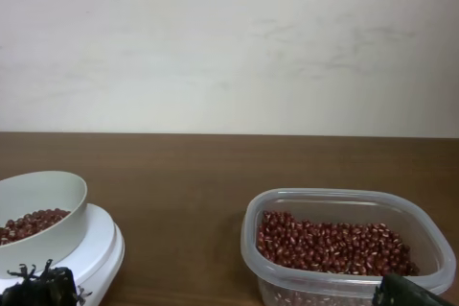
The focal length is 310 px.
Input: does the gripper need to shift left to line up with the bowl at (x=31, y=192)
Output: yes
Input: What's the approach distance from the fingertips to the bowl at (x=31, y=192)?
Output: 22.0 cm
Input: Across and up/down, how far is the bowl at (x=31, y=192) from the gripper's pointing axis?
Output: left: 21.4 cm / down: 8.6 cm
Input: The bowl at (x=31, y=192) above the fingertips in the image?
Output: yes
